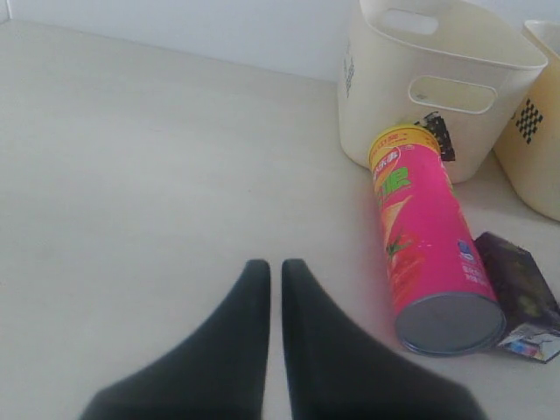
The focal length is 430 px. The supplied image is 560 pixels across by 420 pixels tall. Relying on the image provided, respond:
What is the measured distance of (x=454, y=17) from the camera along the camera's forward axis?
57.7cm

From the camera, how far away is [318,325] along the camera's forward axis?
77 mm

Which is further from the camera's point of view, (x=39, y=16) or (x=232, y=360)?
(x=39, y=16)

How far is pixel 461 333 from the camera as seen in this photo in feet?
0.946

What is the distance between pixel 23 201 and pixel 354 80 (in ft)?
1.089

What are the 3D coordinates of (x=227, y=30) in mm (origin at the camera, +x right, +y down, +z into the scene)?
(-73, -234, 630)

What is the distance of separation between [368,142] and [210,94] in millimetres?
227

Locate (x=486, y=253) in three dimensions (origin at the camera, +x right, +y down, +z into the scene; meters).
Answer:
(0.163, 0.049, 0.341)

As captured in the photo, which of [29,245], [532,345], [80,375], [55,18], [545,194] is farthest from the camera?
[55,18]

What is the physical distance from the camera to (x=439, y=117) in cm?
41.6

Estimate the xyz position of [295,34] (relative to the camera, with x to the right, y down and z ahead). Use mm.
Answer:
(24, -225, 623)

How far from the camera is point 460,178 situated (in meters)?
0.476

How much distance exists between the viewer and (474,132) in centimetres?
42.7

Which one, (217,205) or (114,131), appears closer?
(217,205)

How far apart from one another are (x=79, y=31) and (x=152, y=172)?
367 mm

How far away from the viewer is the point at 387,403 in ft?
0.162

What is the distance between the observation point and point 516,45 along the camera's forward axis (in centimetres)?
46.6

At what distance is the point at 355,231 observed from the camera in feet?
1.294

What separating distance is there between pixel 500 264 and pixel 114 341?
28.1cm

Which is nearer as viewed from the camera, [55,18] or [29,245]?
[29,245]

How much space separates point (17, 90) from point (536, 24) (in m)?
0.617

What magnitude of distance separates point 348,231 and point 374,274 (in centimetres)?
5.1

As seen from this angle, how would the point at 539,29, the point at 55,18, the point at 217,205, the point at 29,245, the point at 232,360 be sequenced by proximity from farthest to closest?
the point at 55,18 → the point at 539,29 → the point at 217,205 → the point at 29,245 → the point at 232,360
